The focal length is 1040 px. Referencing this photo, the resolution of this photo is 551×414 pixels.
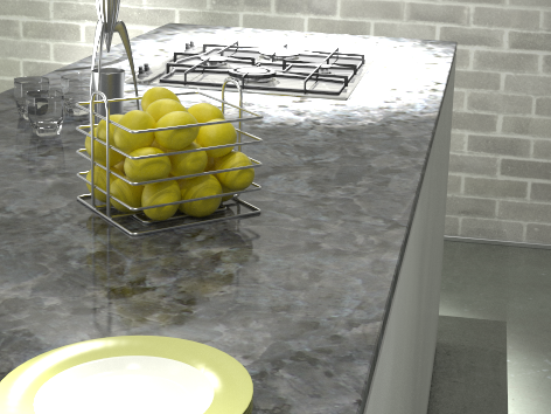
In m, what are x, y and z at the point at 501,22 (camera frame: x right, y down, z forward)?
(0.89, -0.72, 3.99)

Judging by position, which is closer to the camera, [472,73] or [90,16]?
[472,73]

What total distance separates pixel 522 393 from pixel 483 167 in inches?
52.9

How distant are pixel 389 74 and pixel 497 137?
5.69ft

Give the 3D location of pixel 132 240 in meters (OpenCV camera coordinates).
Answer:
(-0.18, 0.04, 1.36)

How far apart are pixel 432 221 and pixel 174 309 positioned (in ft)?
3.93

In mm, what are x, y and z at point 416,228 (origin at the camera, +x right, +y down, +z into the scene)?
(222, 34, 1634)

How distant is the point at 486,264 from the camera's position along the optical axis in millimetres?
4031

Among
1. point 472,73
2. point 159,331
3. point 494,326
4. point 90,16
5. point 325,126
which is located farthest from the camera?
point 90,16

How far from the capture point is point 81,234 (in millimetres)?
1373

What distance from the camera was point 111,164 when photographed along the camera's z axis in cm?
147

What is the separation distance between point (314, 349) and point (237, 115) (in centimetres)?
104

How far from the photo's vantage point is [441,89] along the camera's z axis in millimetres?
2354

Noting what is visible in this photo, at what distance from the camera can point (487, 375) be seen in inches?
124

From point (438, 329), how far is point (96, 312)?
8.05ft

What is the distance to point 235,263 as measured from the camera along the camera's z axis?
1.28 meters

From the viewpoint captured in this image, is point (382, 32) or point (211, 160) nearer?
point (211, 160)

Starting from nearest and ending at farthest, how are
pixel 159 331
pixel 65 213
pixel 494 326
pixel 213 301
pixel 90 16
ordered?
pixel 159 331
pixel 213 301
pixel 65 213
pixel 494 326
pixel 90 16

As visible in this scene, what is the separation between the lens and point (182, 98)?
2.18 metres

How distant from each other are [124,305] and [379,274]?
1.01 ft

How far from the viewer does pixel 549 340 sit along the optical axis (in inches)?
133

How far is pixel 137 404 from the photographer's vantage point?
3.01ft

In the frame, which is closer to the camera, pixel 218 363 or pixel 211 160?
pixel 218 363
